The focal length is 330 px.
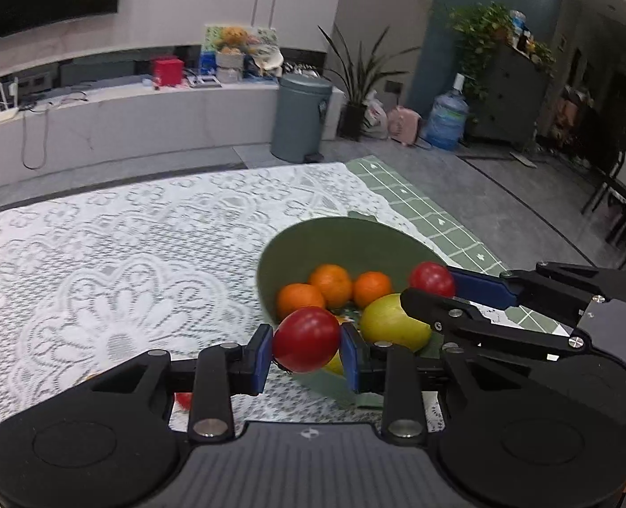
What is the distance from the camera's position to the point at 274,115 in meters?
1.567

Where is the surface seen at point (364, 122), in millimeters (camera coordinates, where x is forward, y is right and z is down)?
(1919, 317, -813)

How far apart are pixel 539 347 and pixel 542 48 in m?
3.698

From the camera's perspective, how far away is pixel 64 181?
1.120 meters

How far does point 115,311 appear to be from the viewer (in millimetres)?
291

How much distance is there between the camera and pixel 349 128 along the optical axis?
1884 millimetres

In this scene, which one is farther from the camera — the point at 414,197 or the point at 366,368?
the point at 414,197

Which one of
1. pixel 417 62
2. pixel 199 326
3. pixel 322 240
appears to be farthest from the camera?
pixel 417 62

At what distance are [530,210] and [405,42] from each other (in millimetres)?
1388

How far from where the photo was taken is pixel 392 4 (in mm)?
1629

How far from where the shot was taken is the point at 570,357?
0.309ft

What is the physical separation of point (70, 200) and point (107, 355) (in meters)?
0.301

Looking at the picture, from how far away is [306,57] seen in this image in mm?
1692

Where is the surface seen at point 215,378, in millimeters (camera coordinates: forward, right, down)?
(84, -27, 34)

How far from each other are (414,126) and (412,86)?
447 mm

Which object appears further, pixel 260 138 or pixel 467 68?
pixel 467 68

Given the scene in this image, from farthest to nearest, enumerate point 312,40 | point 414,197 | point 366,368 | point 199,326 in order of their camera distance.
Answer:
1. point 312,40
2. point 414,197
3. point 199,326
4. point 366,368

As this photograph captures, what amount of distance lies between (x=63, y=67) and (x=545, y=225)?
2798 millimetres

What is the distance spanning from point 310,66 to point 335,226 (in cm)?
175.4

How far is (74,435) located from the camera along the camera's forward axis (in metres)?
0.047

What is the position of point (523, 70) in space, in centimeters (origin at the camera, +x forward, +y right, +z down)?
(214.6, 185.0, -161.2)

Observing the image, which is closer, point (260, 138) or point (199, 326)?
point (199, 326)

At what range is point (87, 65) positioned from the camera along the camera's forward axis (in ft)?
3.755
